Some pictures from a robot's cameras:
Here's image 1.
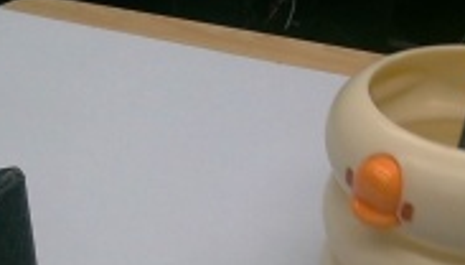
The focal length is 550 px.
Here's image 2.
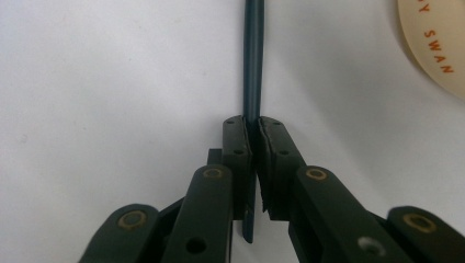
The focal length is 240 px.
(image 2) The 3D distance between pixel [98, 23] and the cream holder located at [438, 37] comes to 5.0 inches.
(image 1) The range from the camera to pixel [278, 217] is 11.2 inches.
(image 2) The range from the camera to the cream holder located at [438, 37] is 3.1 inches.
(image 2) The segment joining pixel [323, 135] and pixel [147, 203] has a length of 3.4 inches.
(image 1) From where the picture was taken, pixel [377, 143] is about 6.4 inches away.
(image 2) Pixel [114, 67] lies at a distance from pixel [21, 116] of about 1.8 inches.
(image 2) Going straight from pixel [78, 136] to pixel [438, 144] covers 6.4 inches.
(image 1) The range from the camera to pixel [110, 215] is 11.6 inches.
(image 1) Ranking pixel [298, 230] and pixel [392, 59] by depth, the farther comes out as pixel [298, 230].
